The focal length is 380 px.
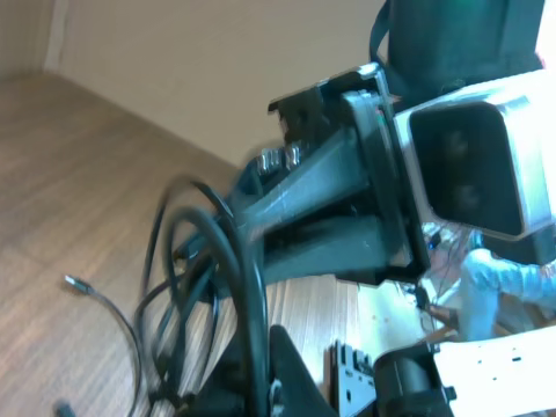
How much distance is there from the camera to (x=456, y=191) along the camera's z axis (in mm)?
134

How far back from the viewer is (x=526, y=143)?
4.15 inches

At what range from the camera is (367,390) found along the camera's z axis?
49.0 centimetres

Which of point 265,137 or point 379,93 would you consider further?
point 265,137

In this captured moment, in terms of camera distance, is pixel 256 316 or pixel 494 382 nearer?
pixel 256 316

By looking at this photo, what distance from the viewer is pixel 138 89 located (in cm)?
83.3

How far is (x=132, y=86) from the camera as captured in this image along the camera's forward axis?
32.71 inches

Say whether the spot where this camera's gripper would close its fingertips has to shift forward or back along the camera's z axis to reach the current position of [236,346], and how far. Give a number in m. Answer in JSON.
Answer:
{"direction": "back", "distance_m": 0.017}

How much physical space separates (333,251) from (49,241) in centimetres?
45.7

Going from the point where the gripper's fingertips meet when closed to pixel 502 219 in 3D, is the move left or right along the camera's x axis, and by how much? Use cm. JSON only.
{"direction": "right", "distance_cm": 7.4}

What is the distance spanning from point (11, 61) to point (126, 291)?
579mm

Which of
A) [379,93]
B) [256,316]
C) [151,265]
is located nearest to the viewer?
[256,316]

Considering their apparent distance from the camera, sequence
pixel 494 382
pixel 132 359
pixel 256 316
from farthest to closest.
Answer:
1. pixel 132 359
2. pixel 494 382
3. pixel 256 316

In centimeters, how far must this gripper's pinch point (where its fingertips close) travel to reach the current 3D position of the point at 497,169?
8.5

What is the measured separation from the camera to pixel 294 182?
0.139m

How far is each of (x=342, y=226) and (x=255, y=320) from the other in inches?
3.17

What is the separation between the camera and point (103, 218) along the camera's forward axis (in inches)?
21.77

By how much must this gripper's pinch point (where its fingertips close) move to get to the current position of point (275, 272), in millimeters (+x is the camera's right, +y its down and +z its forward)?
(3, -10, 46)

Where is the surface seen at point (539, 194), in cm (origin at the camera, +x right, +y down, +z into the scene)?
(7.5, -0.4, 10.9)

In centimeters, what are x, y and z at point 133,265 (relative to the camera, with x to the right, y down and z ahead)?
(-19.9, 7.9, 51.0)

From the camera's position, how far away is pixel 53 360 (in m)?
0.368

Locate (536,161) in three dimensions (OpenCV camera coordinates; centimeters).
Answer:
(7.2, -1.3, 10.7)

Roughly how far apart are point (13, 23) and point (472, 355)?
0.900 metres

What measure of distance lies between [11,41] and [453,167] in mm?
864

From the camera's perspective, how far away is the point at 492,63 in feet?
0.629

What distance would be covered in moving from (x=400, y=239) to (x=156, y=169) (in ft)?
2.081

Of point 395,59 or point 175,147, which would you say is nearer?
point 395,59
